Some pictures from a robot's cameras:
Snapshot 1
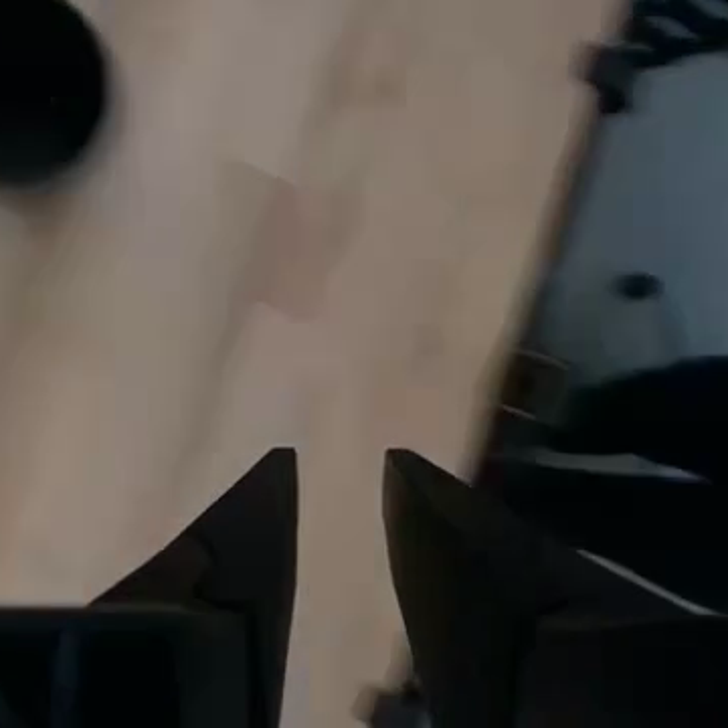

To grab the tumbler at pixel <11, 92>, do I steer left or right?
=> Left
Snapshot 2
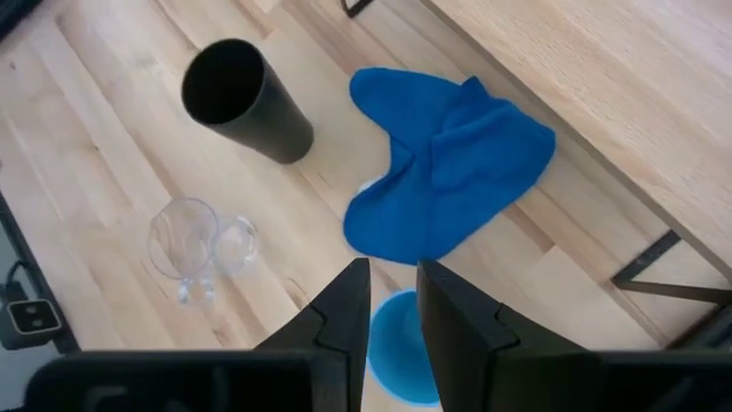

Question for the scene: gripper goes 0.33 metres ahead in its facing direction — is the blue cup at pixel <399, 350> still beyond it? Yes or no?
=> No
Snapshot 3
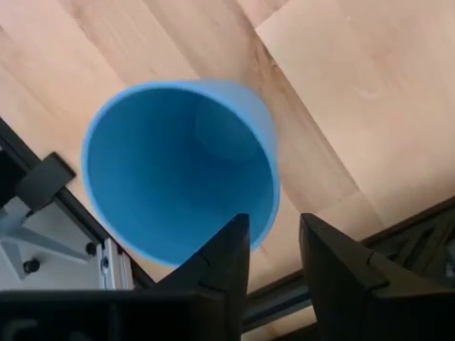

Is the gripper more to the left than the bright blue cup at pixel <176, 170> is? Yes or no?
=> No
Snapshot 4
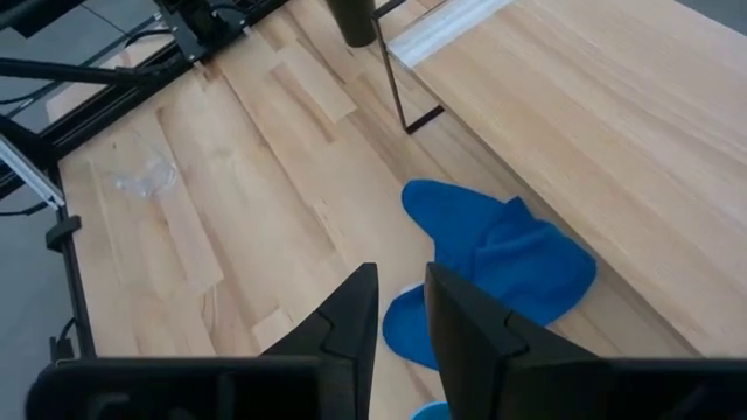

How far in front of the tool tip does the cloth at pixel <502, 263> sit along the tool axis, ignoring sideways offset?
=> 0.240 metres
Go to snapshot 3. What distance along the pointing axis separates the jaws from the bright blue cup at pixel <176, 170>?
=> 0.068 metres
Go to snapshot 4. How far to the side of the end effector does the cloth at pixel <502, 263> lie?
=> 0.119 metres right
